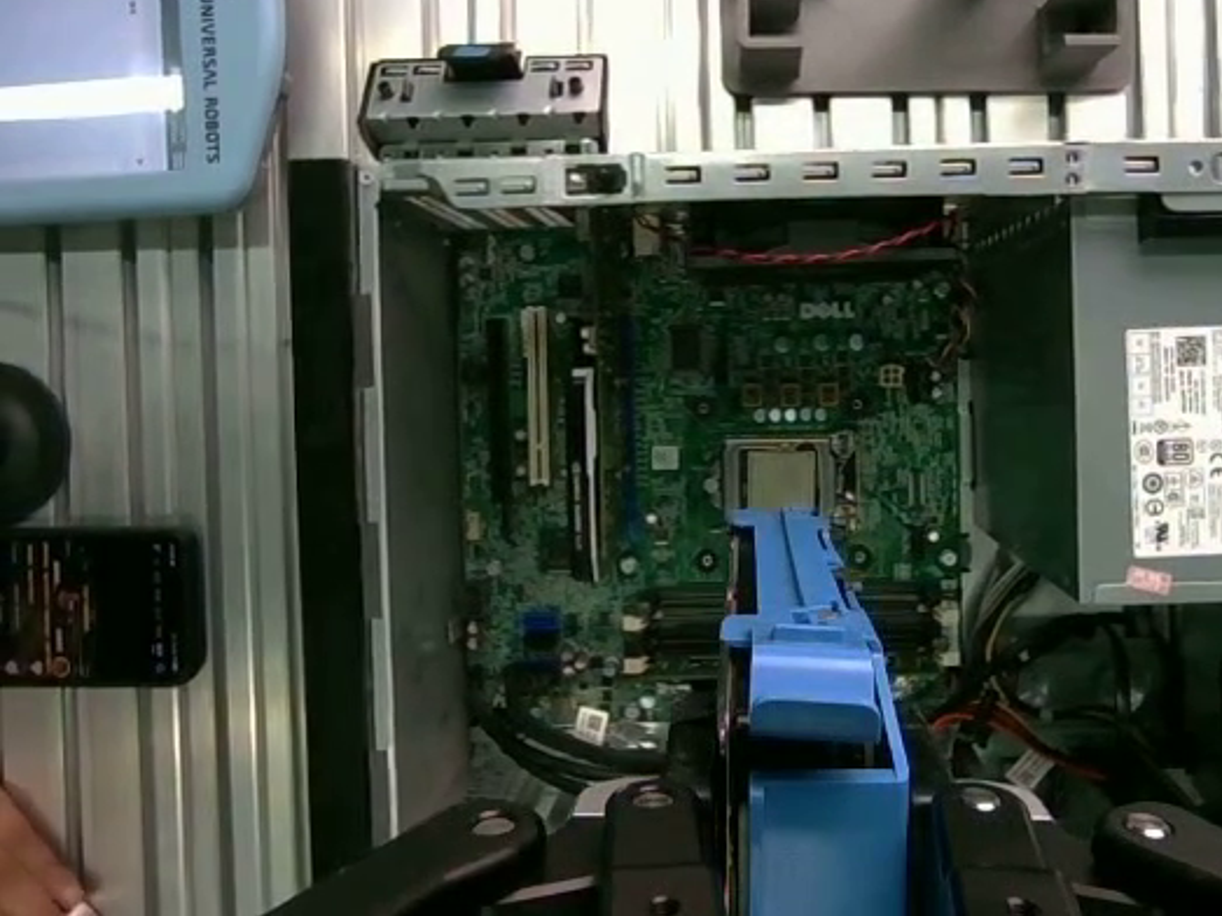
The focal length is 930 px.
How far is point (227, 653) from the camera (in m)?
0.471
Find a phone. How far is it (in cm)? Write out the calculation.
Pixel: (96, 604)
Endpoints: (100, 529), (100, 685)
Size in pixels = 685 - 529 = 156 px
Actual size: about 7.8 cm
Distance = focal length * actual size / size in pixels = 930 * 7.8 / 156 = 46.5 cm
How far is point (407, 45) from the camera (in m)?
0.468
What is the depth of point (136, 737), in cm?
47.1
